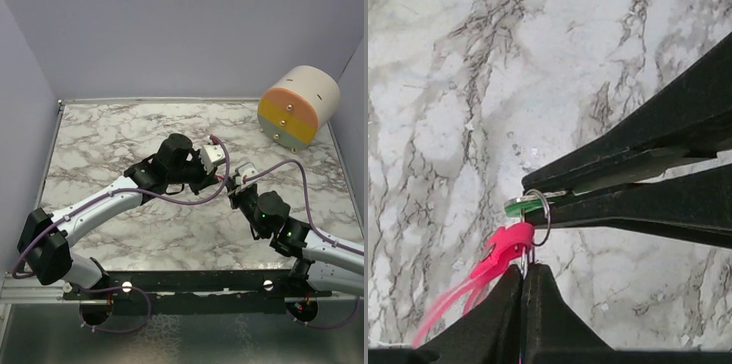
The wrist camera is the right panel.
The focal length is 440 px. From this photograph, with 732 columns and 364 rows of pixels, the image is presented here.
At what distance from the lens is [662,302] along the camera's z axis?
1.123 feet

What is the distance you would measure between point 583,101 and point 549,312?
1.052 feet

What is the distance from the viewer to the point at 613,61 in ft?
1.353

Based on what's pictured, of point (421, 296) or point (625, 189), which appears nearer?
point (625, 189)

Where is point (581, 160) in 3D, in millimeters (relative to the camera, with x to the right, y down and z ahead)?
(9, -6, 131)

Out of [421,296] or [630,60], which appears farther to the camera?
[630,60]

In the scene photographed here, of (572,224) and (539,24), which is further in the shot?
(539,24)

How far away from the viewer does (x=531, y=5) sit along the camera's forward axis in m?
0.431

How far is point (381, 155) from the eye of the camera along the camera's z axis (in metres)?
0.380

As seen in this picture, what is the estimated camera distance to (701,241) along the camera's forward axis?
0.148 m

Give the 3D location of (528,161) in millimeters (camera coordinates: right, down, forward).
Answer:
(-19, -17, 379)

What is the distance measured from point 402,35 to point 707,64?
37.8cm

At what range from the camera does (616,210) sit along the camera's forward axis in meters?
0.122

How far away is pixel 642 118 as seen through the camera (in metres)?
0.116

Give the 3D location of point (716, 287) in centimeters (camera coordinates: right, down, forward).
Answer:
(13.6, 8.6, 34.7)

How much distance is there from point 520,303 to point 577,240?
0.254 m

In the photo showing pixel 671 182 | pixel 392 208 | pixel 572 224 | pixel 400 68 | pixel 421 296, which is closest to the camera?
pixel 671 182

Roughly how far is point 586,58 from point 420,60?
153mm

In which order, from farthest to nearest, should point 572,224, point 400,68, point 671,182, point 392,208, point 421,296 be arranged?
1. point 400,68
2. point 392,208
3. point 421,296
4. point 572,224
5. point 671,182

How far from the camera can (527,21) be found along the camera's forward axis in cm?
42.5

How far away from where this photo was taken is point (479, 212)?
1.195 feet

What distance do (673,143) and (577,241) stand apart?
24.9cm

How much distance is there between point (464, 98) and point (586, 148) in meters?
0.289
